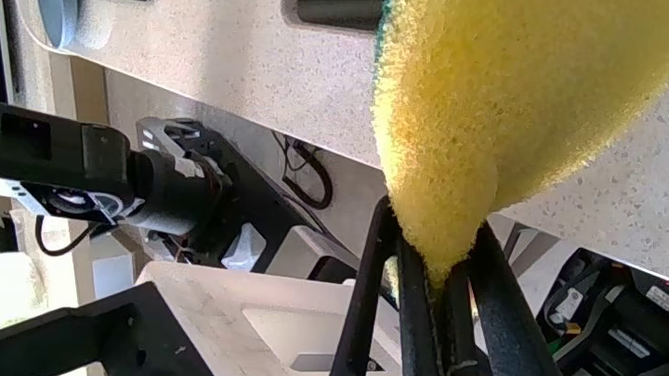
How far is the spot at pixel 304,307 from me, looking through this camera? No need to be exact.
43 cm
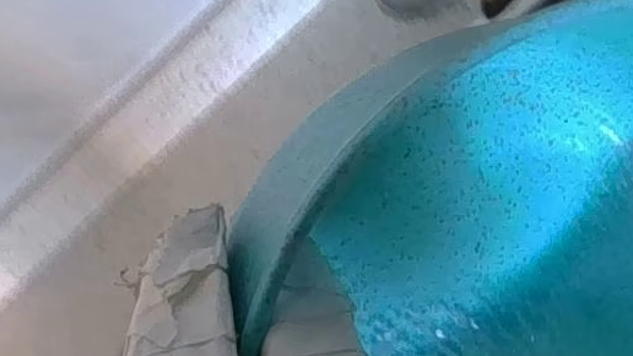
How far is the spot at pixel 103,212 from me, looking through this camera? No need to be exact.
45 cm
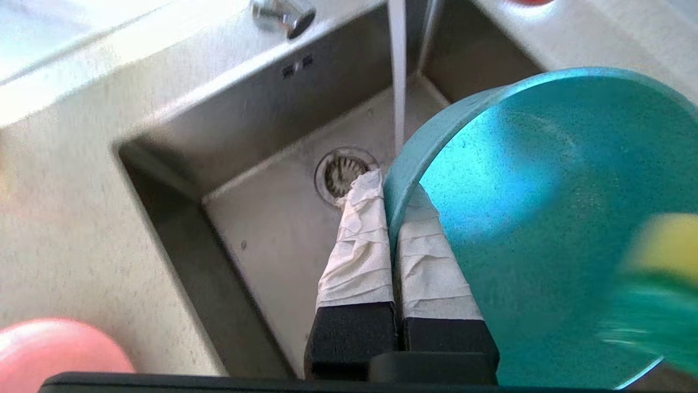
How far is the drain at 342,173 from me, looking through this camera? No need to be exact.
62 cm
